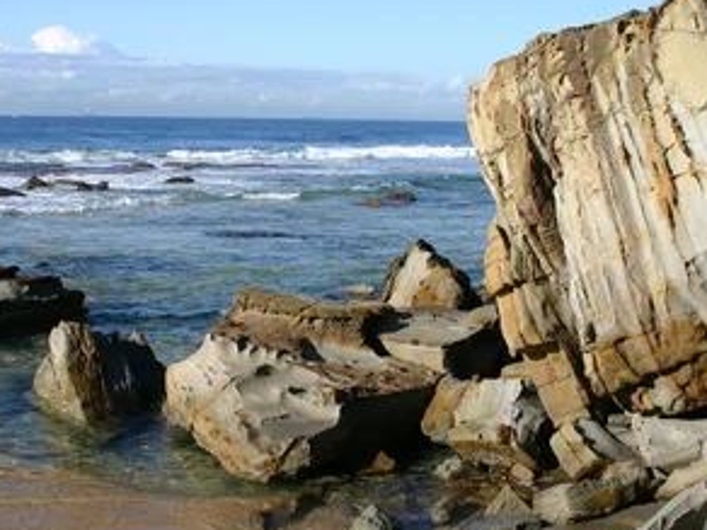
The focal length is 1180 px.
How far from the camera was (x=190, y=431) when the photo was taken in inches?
411

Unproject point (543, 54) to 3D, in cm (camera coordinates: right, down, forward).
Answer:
(144, -160, 900)

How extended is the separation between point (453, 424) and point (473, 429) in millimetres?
291

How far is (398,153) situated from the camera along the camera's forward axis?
70.6 metres

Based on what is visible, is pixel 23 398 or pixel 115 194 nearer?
pixel 23 398

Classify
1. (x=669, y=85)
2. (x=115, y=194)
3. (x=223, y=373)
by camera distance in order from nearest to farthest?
(x=669, y=85) → (x=223, y=373) → (x=115, y=194)

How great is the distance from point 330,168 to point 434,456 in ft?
144

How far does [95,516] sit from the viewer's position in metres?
8.49

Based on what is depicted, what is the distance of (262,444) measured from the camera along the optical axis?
927cm

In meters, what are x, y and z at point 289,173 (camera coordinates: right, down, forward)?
(-2.64, -3.78, 48.41)

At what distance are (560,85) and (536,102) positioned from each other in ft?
0.86

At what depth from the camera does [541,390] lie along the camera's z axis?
940 cm

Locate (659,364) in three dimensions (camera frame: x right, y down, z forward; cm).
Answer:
(215, 70, 845)

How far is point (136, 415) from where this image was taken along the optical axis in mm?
11172

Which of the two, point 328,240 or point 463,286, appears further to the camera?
point 328,240

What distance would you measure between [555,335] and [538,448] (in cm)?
92

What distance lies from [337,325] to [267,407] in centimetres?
119

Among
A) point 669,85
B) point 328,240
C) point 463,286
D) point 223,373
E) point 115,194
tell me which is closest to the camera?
point 669,85

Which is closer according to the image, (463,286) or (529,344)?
(529,344)

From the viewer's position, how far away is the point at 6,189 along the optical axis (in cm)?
3426

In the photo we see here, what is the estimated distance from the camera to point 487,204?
35.2 metres

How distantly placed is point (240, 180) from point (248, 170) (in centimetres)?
707

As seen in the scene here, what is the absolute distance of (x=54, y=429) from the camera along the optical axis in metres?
10.7
